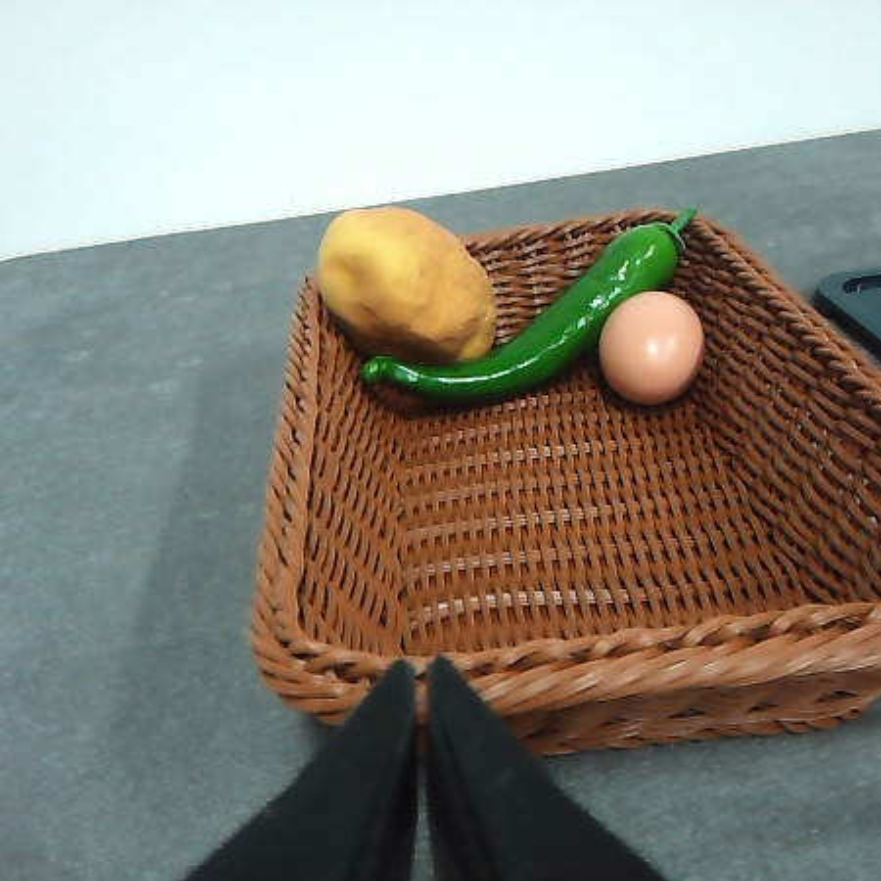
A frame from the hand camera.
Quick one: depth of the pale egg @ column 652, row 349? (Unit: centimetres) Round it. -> Close to 36 cm.
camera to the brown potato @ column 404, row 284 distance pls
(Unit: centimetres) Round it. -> Estimated at 36 cm.
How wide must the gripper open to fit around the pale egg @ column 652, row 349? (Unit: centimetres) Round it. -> Something like 4 cm.
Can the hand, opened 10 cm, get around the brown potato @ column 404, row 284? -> yes
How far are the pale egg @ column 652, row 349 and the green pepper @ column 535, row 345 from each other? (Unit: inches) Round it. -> That's roughly 2 in.
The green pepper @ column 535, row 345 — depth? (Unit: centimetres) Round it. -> It's 39 cm away.
